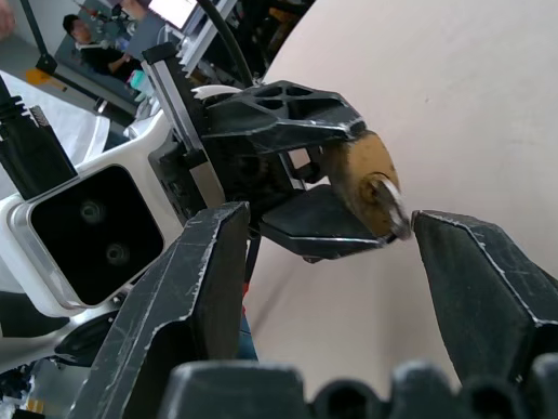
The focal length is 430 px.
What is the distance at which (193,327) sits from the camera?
0.06 metres

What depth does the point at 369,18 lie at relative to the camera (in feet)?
1.41

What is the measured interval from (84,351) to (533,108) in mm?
336

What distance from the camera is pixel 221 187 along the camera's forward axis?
15.3cm

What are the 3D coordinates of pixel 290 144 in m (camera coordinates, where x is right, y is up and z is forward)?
(0.003, 0.018, 0.116)

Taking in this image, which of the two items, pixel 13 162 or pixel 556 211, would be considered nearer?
pixel 13 162

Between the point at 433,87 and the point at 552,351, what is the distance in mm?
255

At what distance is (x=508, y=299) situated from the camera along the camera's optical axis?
0.06 m

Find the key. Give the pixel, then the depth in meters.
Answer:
(393, 205), 0.096 meters

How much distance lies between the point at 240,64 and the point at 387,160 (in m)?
0.13

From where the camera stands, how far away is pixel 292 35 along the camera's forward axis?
62.3 cm

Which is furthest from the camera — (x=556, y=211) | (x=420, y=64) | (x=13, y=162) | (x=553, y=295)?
(x=420, y=64)

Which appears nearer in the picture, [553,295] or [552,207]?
[553,295]

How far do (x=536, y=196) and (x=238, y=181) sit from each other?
13.4 cm

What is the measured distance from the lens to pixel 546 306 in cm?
6.2

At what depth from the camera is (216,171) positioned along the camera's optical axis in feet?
0.49

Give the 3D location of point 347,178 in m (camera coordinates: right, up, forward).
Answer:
(0.017, 0.008, 0.104)

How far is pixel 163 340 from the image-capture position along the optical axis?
0.06 m
